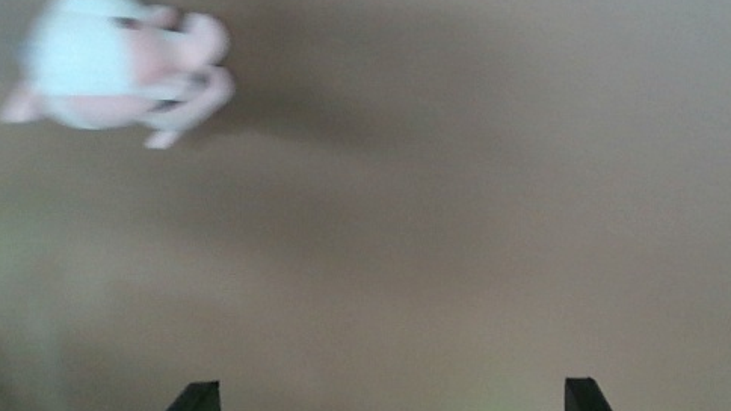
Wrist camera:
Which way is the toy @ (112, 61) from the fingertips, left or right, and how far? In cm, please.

I'd say 24 cm to the left.

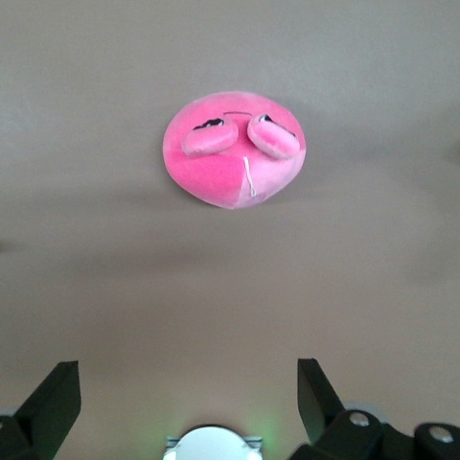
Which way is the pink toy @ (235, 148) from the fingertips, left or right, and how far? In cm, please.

I'd say 4 cm to the right.

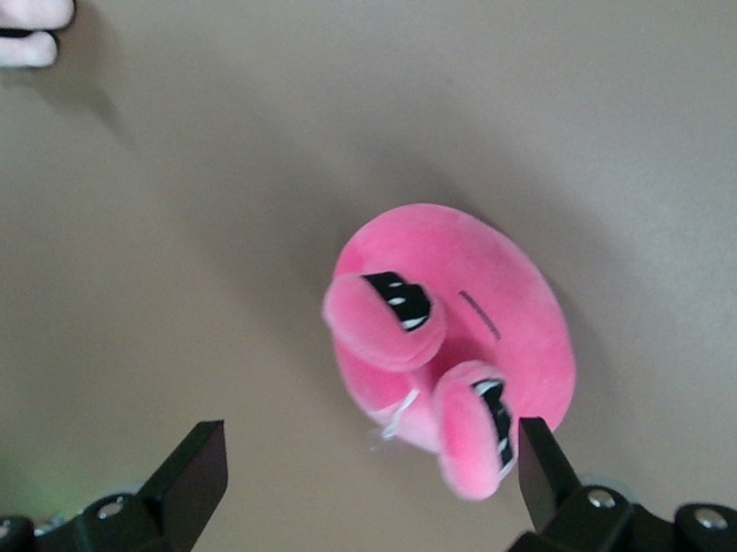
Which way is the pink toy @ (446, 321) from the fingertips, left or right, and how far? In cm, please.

I'd say 3 cm to the right.

